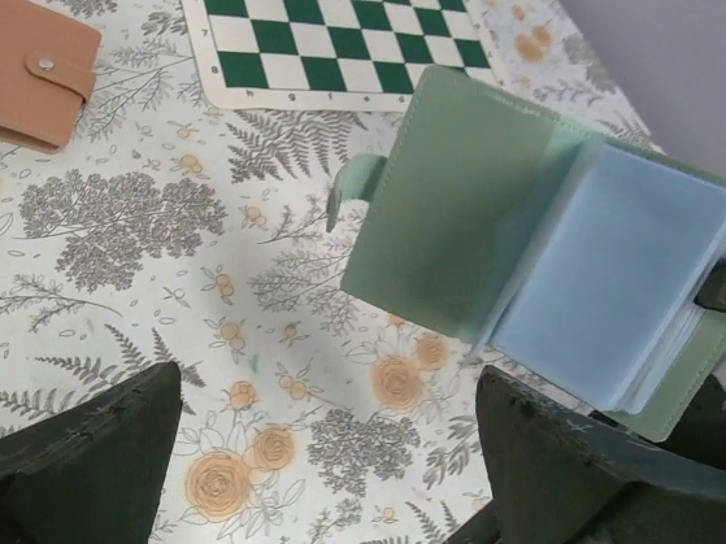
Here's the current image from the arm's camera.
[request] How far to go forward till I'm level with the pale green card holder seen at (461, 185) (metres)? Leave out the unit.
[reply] 0.102
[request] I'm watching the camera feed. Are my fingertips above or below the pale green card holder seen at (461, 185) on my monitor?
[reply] below
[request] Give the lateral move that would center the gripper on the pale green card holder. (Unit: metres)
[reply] right 0.055
